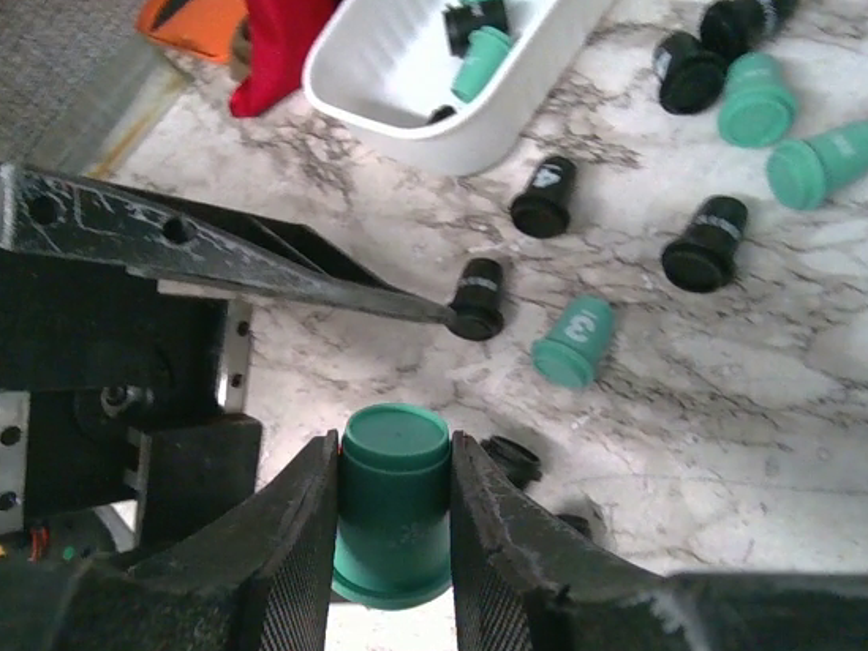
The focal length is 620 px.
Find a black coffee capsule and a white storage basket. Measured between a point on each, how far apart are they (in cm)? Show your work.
Black coffee capsule: pixel (696, 263), depth ≈ 30.1 cm
White storage basket: pixel (380, 67), depth ≈ 47.3 cm
Offset in the image plane ≈ 24.3 cm
Depth offset = 47.3 - 30.1 = 17.2 cm
Distance = √(offset in the image plane² + depth offset²) = √(24.3² + 17.2²) = 29.8 cm
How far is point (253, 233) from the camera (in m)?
0.204
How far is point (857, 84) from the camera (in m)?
0.322
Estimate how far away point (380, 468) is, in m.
0.130
